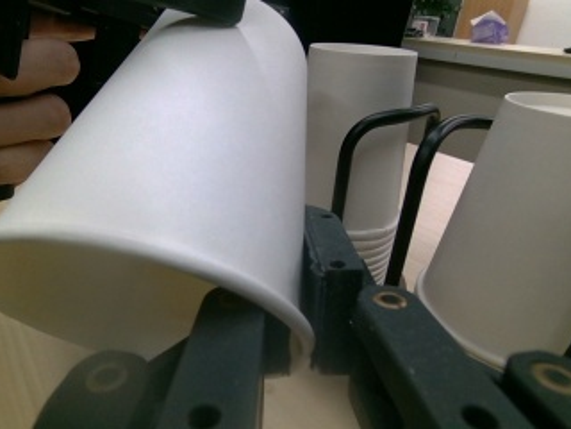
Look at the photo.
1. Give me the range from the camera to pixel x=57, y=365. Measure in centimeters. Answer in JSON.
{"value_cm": 18.9}
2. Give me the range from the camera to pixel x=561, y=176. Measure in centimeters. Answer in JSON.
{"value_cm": 12.9}
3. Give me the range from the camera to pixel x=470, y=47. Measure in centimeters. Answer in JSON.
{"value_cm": 145.2}
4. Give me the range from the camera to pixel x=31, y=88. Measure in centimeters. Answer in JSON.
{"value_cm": 14.8}
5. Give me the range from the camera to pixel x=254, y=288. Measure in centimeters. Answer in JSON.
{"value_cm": 6.4}
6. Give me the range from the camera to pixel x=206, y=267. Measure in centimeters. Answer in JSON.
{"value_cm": 6.1}
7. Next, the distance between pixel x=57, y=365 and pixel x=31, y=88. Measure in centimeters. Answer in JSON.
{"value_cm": 13.5}
